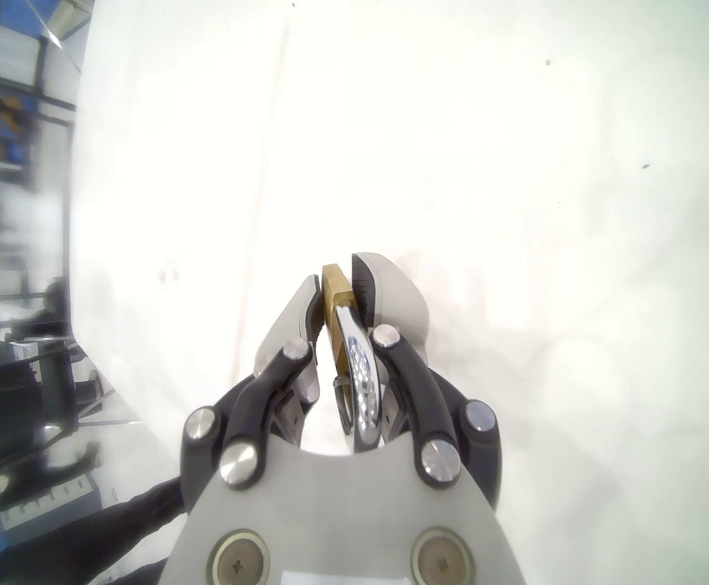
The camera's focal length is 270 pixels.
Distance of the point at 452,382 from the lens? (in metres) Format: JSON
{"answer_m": 0.114}
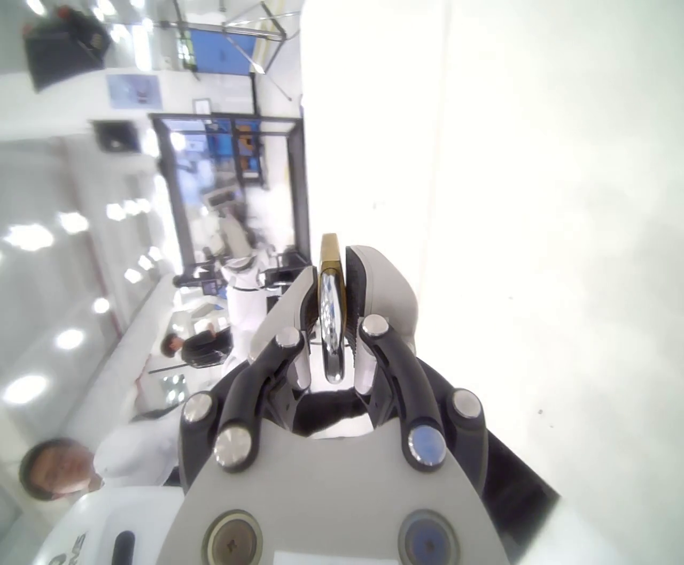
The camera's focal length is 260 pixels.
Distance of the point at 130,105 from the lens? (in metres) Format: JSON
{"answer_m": 3.605}
